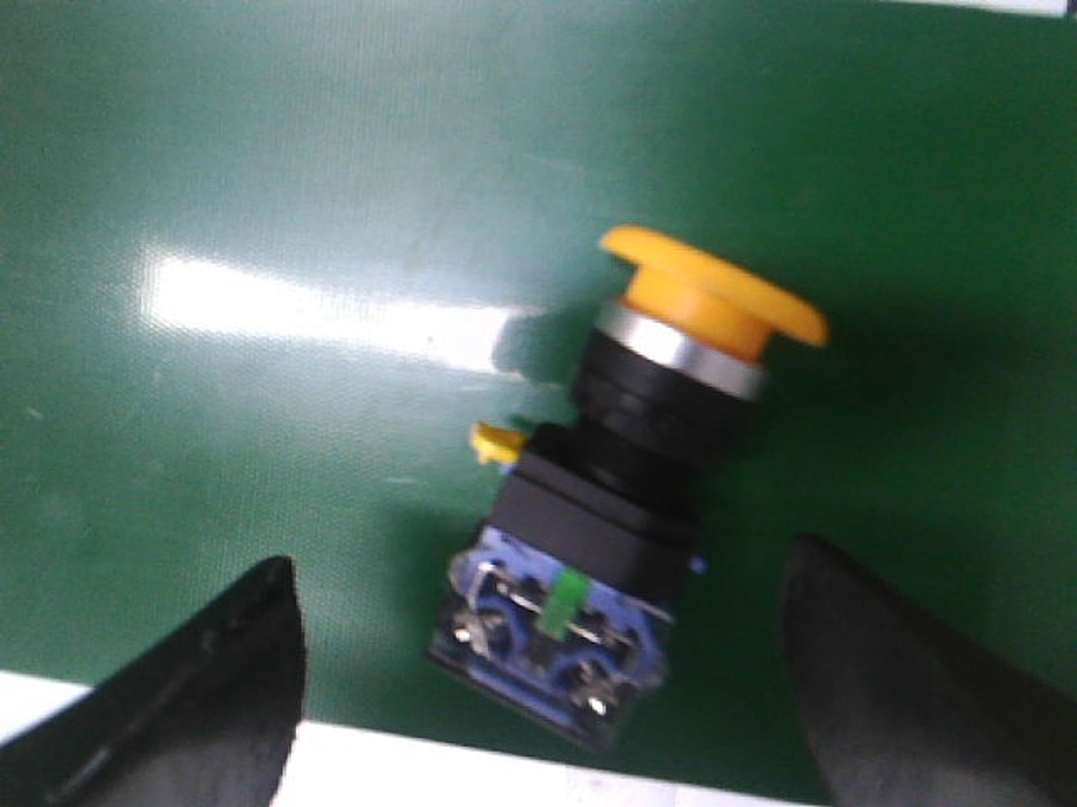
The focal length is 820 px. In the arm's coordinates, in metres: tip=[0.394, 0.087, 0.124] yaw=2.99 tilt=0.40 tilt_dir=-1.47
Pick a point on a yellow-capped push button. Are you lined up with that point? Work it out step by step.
Yellow-capped push button: pixel (682, 286)
Where the gripper would land: (553, 601)
Gap right in the picture ≈ 0.020 m
Gap up in the picture ≈ 0.047 m
Picture right, in the arm's axes = (cos(yaw), sin(yaw)) = (cos(2.99), sin(2.99)) = (-0.989, 0.151)
Picture up, in the arm's axes = (-sin(yaw), cos(yaw)) = (-0.151, -0.989)
Move = gap right · picture right + gap up · picture up = 0.020 · (-0.989, 0.151) + 0.047 · (-0.151, -0.989) = (-0.027, -0.043) m
New position = tip + move = (0.394, 0.087) + (-0.027, -0.043) = (0.367, 0.044) m
Distance to move = √((-0.027)² + (-0.043)²) = 0.051 m
Lined up (within 0.02 m)? 0.051 ≥ 0.02, so no
